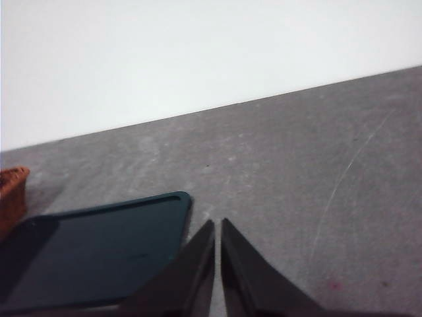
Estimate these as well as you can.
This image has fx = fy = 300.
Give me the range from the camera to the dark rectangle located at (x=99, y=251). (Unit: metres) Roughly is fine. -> 0.35 metres
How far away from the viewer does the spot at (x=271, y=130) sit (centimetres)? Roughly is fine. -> 54 centimetres
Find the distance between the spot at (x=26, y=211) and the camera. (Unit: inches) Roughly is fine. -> 19 inches
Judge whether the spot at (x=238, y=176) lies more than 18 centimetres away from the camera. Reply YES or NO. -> YES
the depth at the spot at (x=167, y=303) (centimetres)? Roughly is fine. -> 7 centimetres
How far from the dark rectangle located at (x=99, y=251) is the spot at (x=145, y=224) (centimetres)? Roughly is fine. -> 6 centimetres
